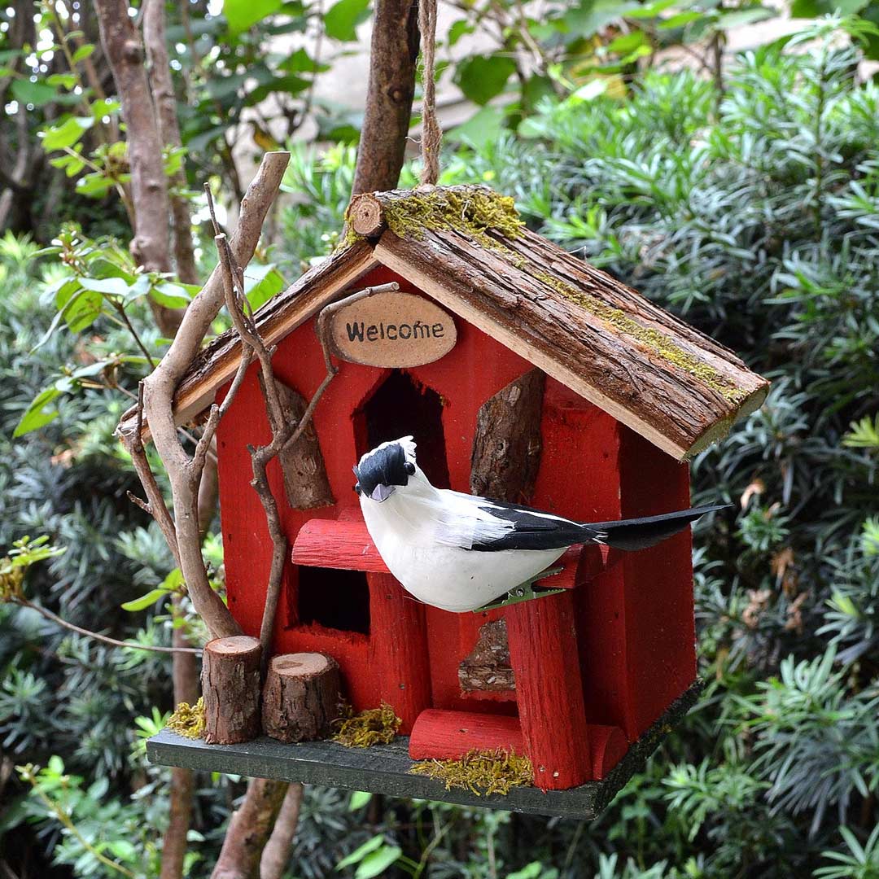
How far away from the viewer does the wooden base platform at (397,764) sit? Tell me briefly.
In this image, the depth of the wooden base platform at (397,764) is roughly 56.0 centimetres.
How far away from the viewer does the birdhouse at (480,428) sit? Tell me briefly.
In this image, the depth of the birdhouse at (480,428) is roughly 55.4 centimetres.
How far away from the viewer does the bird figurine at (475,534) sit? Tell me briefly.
In this image, the depth of the bird figurine at (475,534) is roughly 50.1 centimetres.
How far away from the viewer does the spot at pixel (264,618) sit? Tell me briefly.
In this image, the depth of the spot at pixel (264,618) is roughly 60.8 centimetres.
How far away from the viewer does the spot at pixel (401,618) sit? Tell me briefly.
In this image, the depth of the spot at pixel (401,618) is roughly 58.5 centimetres.
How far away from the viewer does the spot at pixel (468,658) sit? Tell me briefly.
In this image, the depth of the spot at pixel (468,658) is roughly 57.7 centimetres.
